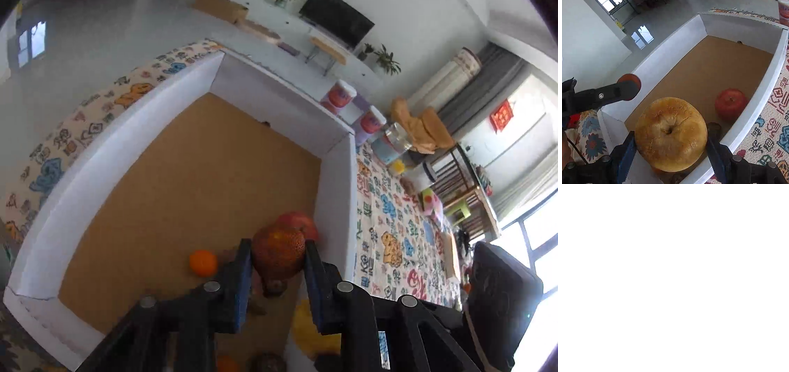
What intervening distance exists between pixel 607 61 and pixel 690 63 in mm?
1874

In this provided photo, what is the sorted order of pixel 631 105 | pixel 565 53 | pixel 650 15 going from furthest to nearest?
pixel 650 15, pixel 565 53, pixel 631 105

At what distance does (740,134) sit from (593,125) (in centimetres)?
79.5

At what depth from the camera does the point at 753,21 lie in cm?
25.8

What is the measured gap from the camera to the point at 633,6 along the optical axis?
4.051 m

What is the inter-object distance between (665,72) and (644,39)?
214.8 cm

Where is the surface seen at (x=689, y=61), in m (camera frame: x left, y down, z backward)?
(-0.047, -0.100, -0.413)

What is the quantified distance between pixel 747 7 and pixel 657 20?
6.551 feet

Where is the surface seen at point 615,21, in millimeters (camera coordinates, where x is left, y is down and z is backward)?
(1712, -2113, -3034)

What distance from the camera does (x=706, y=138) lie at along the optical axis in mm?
95

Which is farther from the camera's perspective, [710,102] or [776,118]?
[710,102]

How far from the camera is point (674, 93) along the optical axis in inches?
14.38

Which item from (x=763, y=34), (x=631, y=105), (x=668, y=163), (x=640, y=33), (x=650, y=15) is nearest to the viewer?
(x=668, y=163)

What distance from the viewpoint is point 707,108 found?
11.50 inches

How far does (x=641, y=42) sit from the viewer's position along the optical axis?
2.228 meters

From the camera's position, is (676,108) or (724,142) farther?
(724,142)

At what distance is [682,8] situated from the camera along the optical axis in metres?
2.479

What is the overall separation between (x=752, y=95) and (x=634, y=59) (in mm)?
1987

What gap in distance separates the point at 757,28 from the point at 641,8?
5.002 metres

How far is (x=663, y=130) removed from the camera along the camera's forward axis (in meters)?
0.093

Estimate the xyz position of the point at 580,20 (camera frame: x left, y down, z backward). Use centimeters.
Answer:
(132.8, -106.5, -123.1)

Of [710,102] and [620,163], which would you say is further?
[710,102]

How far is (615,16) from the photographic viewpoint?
3.952m
